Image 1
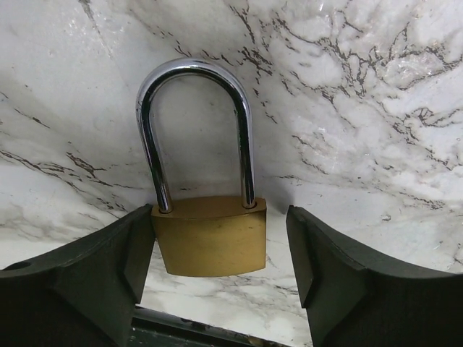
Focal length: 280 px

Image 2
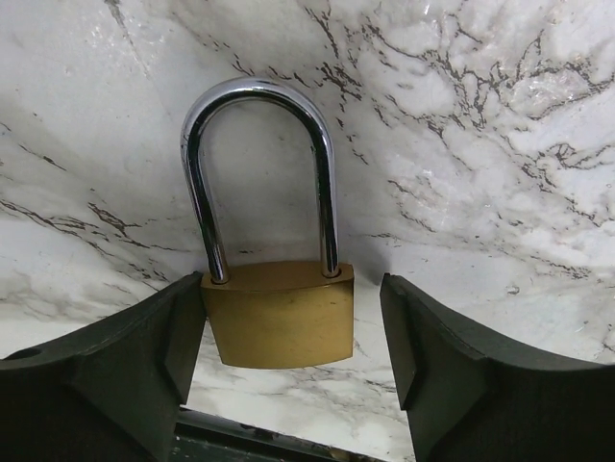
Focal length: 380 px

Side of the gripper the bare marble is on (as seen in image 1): right
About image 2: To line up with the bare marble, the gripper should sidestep right.
